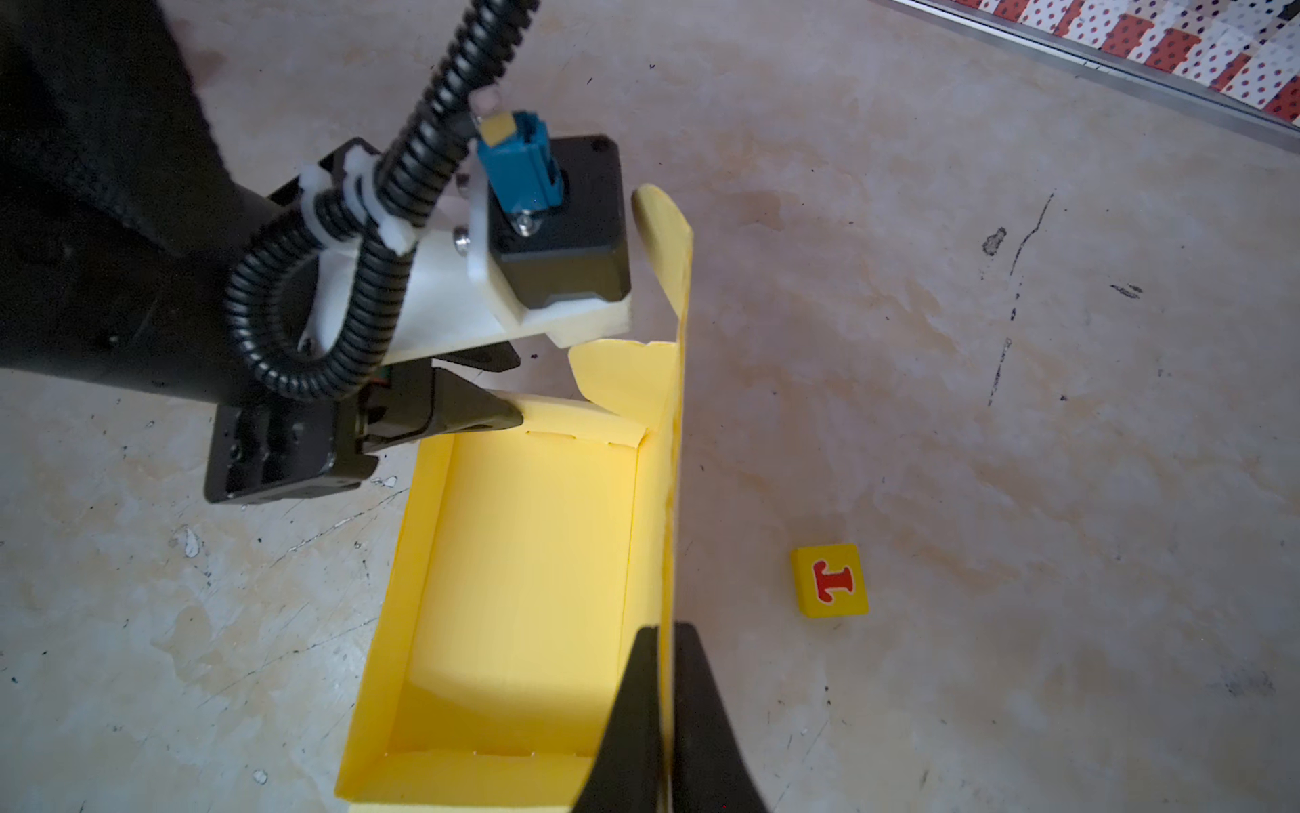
the small yellow block @ <828, 568> how wide
Report lengths in inches. Leave out the unit.

1.2

What is the distance between the camera and the small yellow block @ <828, 568>? Report lengths in inches. Leave out the unit.

8.6

